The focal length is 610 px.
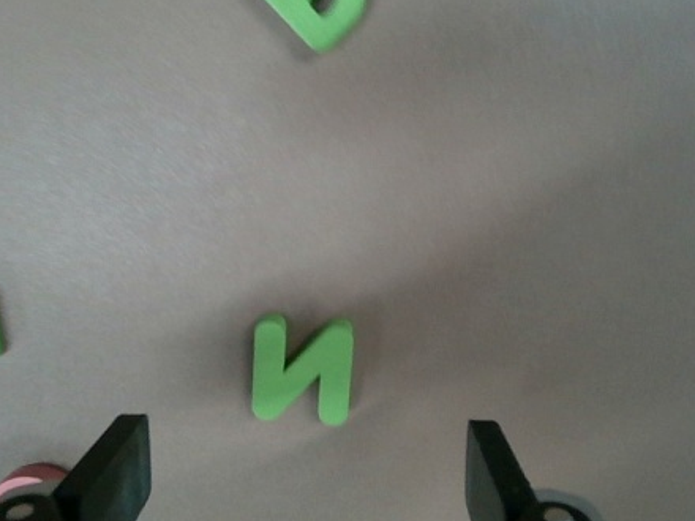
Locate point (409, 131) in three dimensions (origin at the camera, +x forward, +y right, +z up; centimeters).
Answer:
(17.8, 1.8, 3.8)

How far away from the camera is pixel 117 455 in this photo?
13.5 cm

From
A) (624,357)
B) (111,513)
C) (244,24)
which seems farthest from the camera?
(624,357)

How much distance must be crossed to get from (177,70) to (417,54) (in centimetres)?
7.0

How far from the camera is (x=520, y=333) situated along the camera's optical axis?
0.190 m

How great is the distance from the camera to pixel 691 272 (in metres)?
0.185

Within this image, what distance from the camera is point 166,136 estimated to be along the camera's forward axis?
0.179 metres

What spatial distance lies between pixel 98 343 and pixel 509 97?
0.146m

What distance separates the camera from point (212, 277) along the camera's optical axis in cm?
18.8

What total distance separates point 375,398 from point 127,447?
3.16 inches

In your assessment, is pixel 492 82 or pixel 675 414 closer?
pixel 492 82

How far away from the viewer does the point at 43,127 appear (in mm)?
179

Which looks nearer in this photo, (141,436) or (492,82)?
(141,436)

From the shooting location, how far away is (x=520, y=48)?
6.76 inches

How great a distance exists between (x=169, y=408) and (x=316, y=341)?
5.4 cm

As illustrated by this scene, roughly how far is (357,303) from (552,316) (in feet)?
0.196

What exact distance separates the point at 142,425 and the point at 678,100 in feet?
0.561

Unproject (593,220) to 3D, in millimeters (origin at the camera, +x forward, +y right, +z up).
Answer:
(182, 73, 12)

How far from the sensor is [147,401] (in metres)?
0.197

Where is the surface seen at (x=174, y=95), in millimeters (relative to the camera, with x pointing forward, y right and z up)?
(176, -51, 48)

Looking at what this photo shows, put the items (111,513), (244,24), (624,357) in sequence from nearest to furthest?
(111,513) → (244,24) → (624,357)

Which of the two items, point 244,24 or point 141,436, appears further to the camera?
point 244,24

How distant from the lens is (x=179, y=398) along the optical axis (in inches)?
7.76
